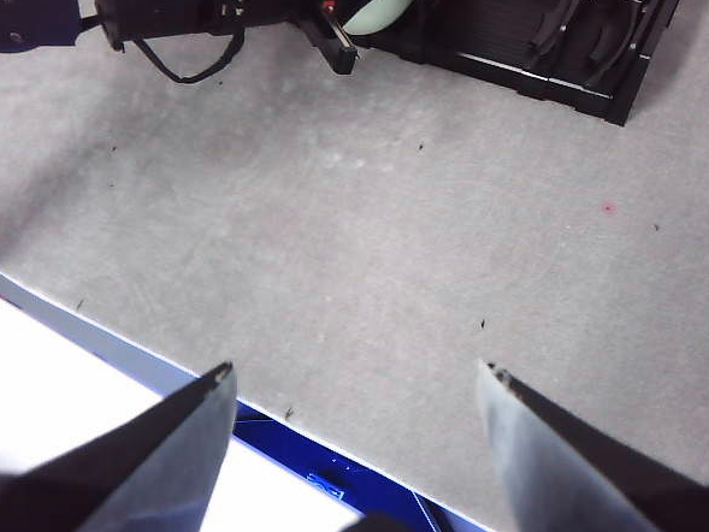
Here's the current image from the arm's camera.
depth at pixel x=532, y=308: 40 centimetres
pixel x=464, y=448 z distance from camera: 38 centimetres
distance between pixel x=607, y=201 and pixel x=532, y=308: 10 centimetres
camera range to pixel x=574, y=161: 43 centimetres
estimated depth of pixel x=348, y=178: 47 centimetres
